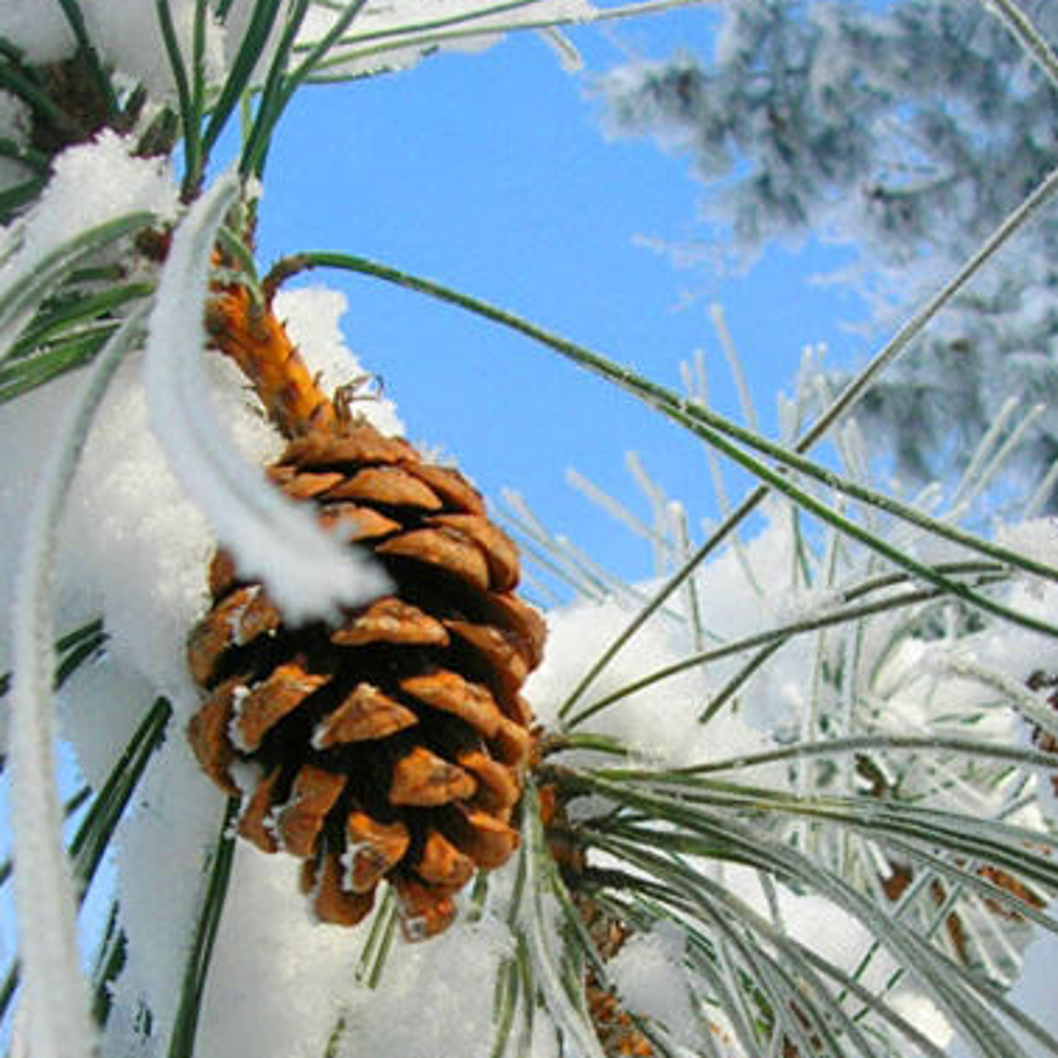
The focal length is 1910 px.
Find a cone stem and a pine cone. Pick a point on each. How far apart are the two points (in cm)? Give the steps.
Cone stem: at (270, 359), depth ≈ 28.4 cm
Pine cone: at (376, 675), depth ≈ 25.3 cm
Difference across the image ≈ 5.2 cm
Depth difference = 28.4 - 25.3 = 3.1 cm
Distance = √(difference across the image² + depth difference²) = √(5.2² + 3.1²) = 6.1 cm
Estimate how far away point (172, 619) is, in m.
0.26
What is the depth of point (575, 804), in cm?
31.5
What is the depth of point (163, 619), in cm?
26.2
